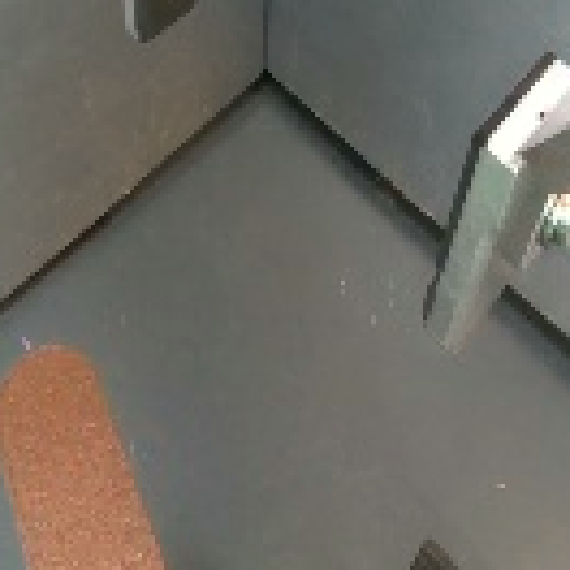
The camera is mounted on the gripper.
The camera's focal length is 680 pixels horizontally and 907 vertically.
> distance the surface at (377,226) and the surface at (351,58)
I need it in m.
0.075m
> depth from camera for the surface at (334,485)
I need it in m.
0.301m
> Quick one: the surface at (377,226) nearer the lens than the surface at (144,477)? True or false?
False
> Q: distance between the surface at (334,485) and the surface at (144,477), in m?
0.084m
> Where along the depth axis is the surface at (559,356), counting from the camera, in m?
0.336m
